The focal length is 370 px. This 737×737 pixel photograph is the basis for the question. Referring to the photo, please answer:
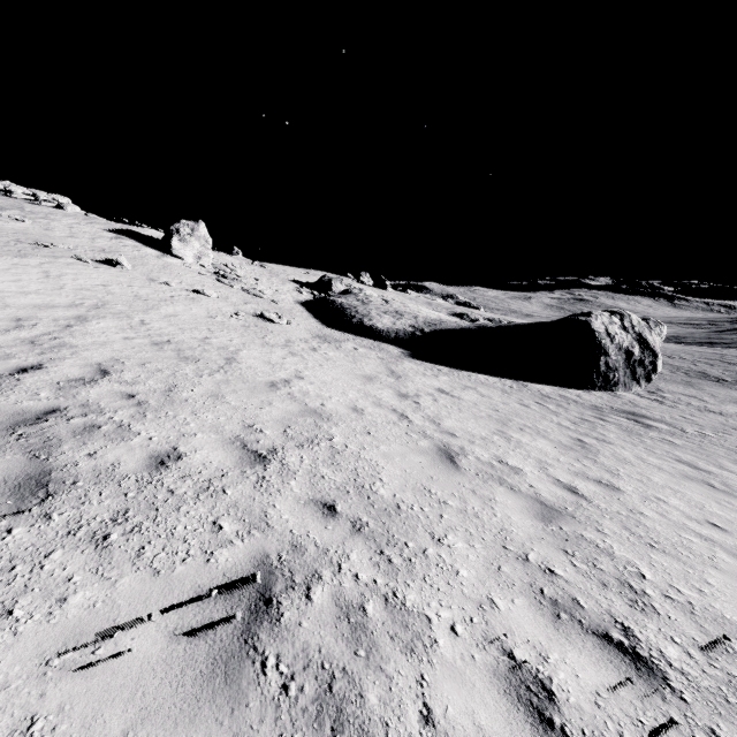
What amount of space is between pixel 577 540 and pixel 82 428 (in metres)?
6.21

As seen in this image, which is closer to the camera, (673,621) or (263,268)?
(673,621)

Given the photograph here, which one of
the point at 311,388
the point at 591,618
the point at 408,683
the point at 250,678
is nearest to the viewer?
the point at 250,678

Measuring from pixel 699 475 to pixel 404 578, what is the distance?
8.72m

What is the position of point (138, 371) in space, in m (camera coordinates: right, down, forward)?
(-4.57, 0.06, 7.33)

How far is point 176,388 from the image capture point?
6.79 m

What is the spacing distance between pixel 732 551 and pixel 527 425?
5228 mm

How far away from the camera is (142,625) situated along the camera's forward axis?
2.36 m

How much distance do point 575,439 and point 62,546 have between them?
10.2m

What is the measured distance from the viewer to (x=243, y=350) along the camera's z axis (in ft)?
37.2

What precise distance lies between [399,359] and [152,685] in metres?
16.3

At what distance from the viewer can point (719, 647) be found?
10.1 feet

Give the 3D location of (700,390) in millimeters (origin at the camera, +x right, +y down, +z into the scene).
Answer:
(22680, 1533, 25156)

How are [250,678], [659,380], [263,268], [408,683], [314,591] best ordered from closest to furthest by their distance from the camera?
[250,678], [408,683], [314,591], [659,380], [263,268]

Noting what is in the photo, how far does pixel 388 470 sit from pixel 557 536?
2.19 meters

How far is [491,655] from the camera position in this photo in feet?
8.61

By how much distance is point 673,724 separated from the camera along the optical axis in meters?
2.38

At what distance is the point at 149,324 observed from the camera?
38.9ft

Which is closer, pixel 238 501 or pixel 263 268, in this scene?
pixel 238 501

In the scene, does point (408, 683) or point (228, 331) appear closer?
point (408, 683)

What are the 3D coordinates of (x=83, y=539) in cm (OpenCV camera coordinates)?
(-228, 137, 295)

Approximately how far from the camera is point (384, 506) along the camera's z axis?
4.27 meters

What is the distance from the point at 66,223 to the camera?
24.5 metres
